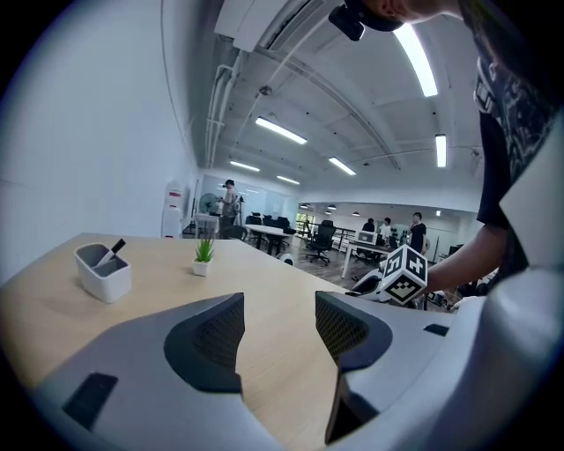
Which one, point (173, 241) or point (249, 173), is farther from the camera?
point (249, 173)

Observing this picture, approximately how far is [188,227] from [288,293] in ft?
16.854

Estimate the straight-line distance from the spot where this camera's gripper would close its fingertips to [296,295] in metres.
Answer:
0.305

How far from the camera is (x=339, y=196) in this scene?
5.081m

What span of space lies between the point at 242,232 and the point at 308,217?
342.4 centimetres

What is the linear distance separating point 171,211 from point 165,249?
6.338 ft

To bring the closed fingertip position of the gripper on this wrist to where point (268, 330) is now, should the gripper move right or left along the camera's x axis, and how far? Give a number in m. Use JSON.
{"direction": "left", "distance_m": 0.033}

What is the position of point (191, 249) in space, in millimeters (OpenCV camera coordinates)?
(-431, 112, 567)

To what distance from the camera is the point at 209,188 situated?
193.87 inches

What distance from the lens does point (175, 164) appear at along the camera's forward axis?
1993 millimetres

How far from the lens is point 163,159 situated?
139.4cm

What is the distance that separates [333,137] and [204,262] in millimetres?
4551

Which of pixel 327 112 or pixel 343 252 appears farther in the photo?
pixel 343 252

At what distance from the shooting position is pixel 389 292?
0.193m

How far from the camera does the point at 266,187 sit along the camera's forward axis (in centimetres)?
541.5

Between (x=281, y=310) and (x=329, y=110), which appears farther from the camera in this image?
(x=329, y=110)

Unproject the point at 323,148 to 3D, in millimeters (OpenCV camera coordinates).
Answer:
(1489, -2734, 4137)

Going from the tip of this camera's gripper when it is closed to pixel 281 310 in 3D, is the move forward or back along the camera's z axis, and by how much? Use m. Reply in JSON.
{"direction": "forward", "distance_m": 0.182}

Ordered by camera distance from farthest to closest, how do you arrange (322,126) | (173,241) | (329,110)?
(322,126) > (329,110) > (173,241)

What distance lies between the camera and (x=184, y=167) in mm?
2689

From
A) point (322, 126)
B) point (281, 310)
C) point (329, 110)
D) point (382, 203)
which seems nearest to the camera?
point (281, 310)

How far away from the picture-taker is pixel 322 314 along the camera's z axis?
0.279ft

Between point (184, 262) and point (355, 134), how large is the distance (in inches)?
174.04

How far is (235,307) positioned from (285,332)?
21.3cm

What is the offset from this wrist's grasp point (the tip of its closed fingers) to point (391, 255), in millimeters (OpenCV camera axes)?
(230, 10, 125)

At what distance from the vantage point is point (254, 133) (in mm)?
3940

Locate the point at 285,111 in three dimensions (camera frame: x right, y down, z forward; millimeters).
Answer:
(123, -2947, 2770)
